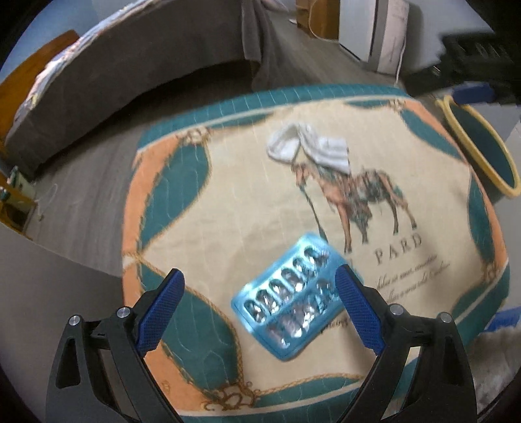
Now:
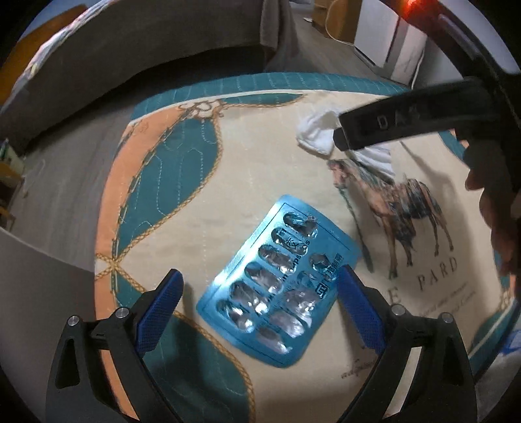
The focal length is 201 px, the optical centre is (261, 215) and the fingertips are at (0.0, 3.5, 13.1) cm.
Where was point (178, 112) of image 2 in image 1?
[176, 140]
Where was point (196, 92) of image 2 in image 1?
[188, 121]
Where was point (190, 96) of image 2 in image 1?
[184, 125]
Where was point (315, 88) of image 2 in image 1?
[284, 104]
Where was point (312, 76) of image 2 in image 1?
[282, 93]
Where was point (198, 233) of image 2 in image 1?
[198, 230]
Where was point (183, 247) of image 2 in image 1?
[188, 240]
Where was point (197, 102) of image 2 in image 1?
[190, 131]
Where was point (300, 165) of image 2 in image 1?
[270, 172]
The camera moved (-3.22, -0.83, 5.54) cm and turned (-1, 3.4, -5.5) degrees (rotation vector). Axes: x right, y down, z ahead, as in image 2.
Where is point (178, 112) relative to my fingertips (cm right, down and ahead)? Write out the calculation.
Match in image 1: (176, 140)
Lens distortion: too large to triangulate
Depth by eye ≈ 18.5 cm
Right of the camera ≈ -9.0 cm
Down from the camera ≈ -11.2 cm
From the fingertips = (right, down, depth) − fingertips = (-9.0, -11.2, 18.5) − (0.0, 3.5, 13.1) = (-9.0, -14.7, 5.4) cm
Between the fingers? no
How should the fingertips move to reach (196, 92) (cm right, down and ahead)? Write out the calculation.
Match in image 1: (188, 121)
Lens distortion: too large to triangulate
Depth by eye ≈ 19.8 cm
Right of the camera ≈ -7.7 cm
Down from the camera ≈ -14.7 cm
From the fingertips = (right, down, depth) − fingertips = (-7.7, -14.7, 19.8) − (0.0, 3.5, 13.1) = (-7.7, -18.2, 6.7) cm
Between the fingers? no
